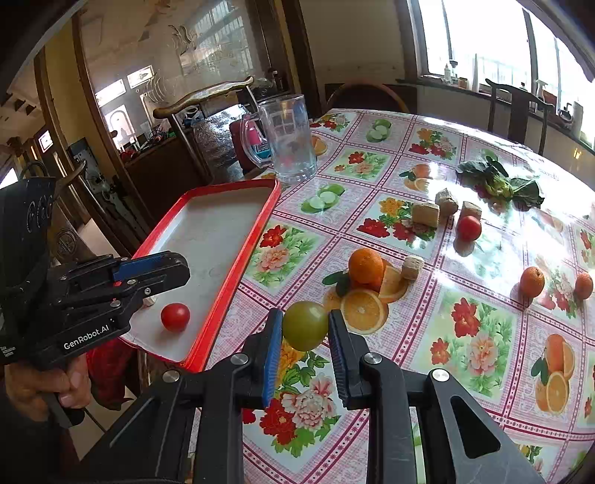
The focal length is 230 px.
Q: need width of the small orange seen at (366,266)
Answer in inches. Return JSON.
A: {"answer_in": 1.3}
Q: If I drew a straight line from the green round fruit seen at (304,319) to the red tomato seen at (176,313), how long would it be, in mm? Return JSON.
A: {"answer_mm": 163}
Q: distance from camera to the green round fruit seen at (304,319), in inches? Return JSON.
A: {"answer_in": 4.5}
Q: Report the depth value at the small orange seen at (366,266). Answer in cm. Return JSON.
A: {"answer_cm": 20.8}
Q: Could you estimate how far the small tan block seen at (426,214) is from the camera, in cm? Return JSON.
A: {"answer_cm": 25.1}
